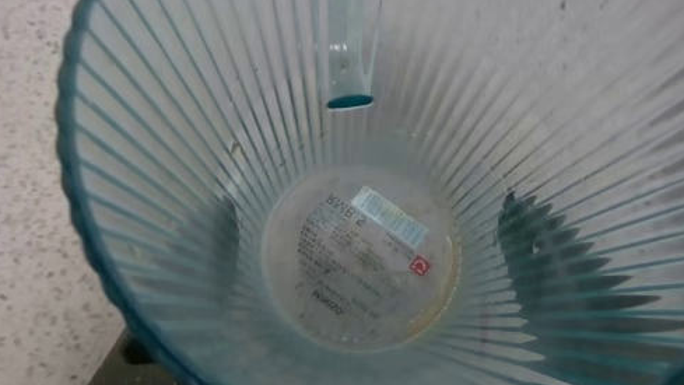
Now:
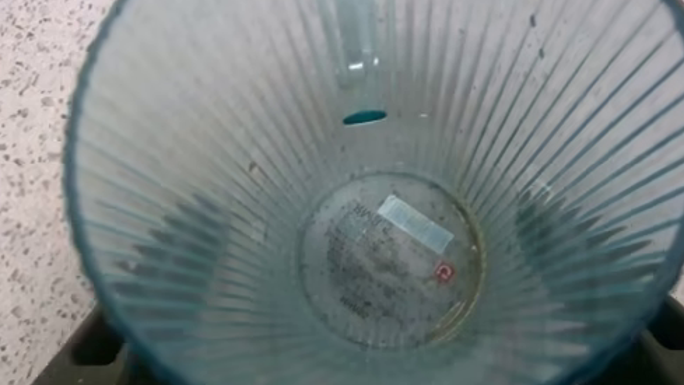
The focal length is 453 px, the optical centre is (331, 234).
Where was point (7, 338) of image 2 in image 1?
[79, 328]
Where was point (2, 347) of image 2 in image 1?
[75, 336]
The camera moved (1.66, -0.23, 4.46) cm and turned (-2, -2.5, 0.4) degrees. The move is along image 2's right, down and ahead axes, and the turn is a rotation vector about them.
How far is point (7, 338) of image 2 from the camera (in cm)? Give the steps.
In image 1: (79, 328)
Lens distortion: small
Corrected for the turn = (79, 328) rotated by (2, 2.5, -0.4) degrees = (106, 311)
Parallax in x = 106 - 7 = 99 px
Pixels from centre = 106 - 331 = -225 px
Depth = (focal length · move right - pixels from centre · move ahead) / parallax = (453 · 1.66 - (-225) · 4.46) / 99 = (751.98 - (-1003.5)) / 99 = 1755.48 / 99 = 17.7 cm
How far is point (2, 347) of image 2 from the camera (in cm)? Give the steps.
In image 1: (75, 336)
Lens distortion: small
Corrected for the turn = (75, 336) rotated by (2, 2.5, -0.4) degrees = (103, 319)
Parallax in x = 103 - 2 = 101 px
Pixels from centre = 103 - 331 = -228 px
Depth = (focal length · move right - pixels from centre · move ahead) / parallax = (453 · 1.66 - (-228) · 4.46) / 101 = (751.98 - (-1016.88)) / 101 = 1768.86 / 101 = 17.5 cm
